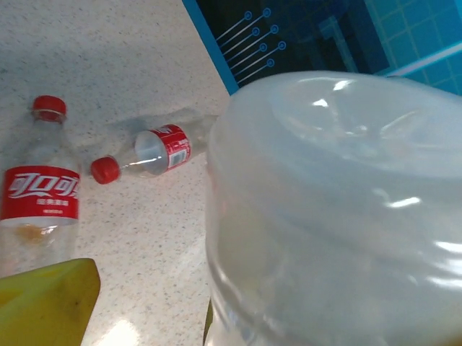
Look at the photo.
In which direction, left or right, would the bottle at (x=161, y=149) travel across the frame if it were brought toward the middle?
Right.
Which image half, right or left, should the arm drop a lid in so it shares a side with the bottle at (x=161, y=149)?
Left.
